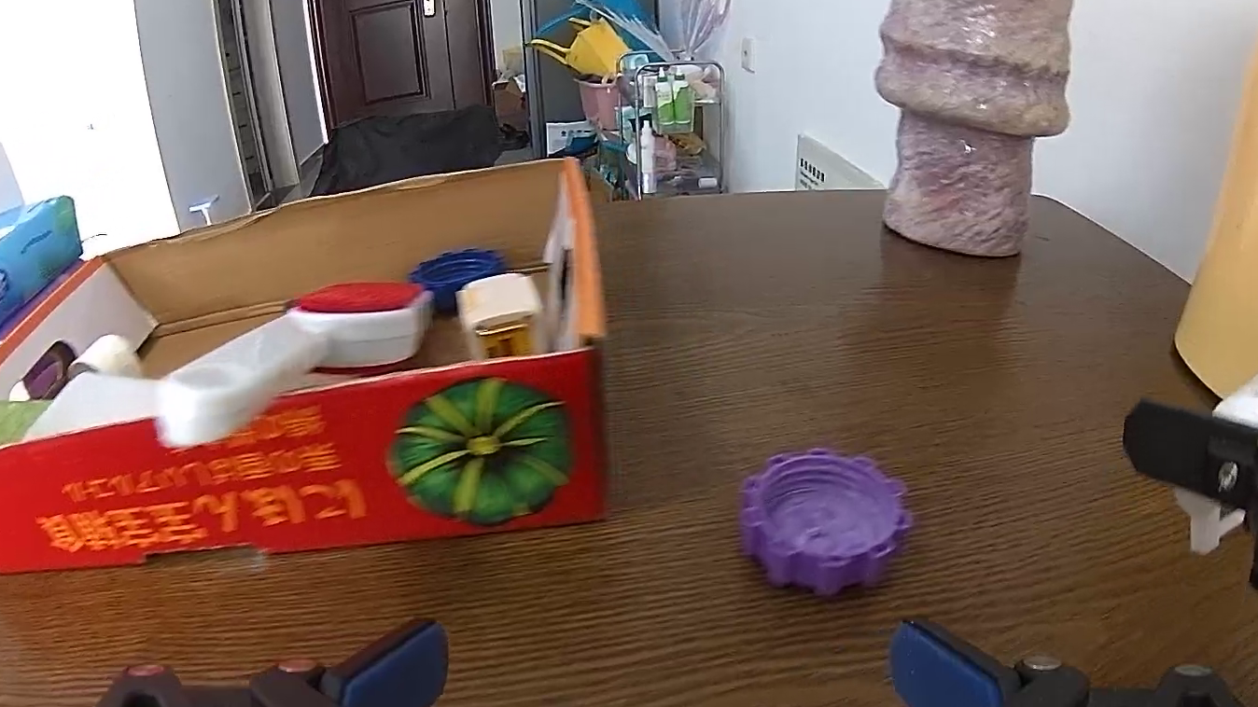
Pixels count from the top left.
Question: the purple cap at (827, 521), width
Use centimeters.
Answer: My estimate is 5.2 centimeters.

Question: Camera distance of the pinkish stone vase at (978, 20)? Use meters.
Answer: 0.329 meters.

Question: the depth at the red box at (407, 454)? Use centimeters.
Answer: That's 20.6 centimeters.

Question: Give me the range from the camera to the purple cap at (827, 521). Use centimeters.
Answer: It's 21.8 centimeters away.

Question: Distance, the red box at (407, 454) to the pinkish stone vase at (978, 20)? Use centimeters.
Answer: Roughly 38.9 centimeters in a straight line.

